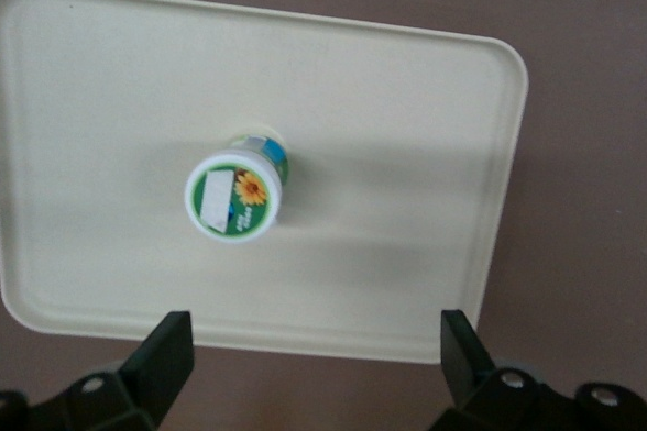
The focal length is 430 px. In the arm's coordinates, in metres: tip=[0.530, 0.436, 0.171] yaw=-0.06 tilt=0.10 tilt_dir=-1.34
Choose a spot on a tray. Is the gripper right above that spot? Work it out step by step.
Tray: at (118, 89)
Spot straight below the gripper: (326, 185)
Offset right in the picture ~ -0.150 m
Offset up in the picture ~ 0.077 m
Picture right, in the arm's axes = (cos(yaw), sin(yaw)) = (cos(-0.06), sin(-0.06)) = (0.998, -0.060)
Picture up, in the arm's axes = (-sin(yaw), cos(yaw)) = (0.060, 0.998)
Move = offset right * picture right + offset up * picture up = -0.150 * (0.998, -0.060) + 0.077 * (0.060, 0.998) = (-0.145, 0.086) m
Target = tip + move = (0.530, 0.436) + (-0.145, 0.086) = (0.385, 0.522) m
Distance to move = sqrt((-0.145)**2 + 0.086**2) = 0.169 m
Lined up (within 0.02 m)? 0.169 >= 0.02, so no
